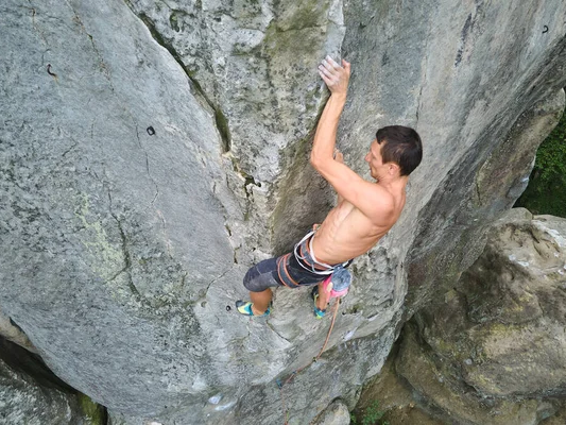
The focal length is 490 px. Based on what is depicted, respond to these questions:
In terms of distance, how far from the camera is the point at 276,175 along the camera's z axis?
2644mm

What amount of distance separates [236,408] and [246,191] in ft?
10.2

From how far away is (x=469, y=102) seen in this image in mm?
3465

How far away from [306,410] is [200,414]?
1.72 metres

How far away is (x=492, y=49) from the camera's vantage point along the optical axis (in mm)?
3248

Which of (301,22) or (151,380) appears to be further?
(151,380)

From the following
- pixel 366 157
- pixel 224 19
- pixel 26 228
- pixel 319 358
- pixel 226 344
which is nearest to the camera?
pixel 224 19

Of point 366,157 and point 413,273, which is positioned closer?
point 366,157

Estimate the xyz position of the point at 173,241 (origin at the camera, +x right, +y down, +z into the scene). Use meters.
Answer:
(-0.76, 0.20, 3.38)

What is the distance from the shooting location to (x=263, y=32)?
7.10 feet

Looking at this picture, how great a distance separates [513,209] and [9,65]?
7.41 metres

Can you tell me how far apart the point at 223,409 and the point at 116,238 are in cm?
243

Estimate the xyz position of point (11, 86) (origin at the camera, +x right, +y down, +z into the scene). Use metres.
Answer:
(-1.46, -0.68, 2.64)

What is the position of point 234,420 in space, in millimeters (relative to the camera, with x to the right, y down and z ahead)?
(-517, 2200, 5155)

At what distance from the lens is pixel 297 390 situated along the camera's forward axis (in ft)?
18.2

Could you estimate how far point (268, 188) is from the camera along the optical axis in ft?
8.94

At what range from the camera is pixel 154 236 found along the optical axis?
3336 mm

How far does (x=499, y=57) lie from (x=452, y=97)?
47 centimetres

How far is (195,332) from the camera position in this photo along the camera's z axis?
3.94 meters

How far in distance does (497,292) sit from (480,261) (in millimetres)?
488

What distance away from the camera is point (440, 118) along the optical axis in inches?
132

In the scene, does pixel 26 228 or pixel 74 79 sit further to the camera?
pixel 26 228

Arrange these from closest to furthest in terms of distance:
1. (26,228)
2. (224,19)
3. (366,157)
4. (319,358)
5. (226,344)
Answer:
(224,19)
(366,157)
(26,228)
(226,344)
(319,358)
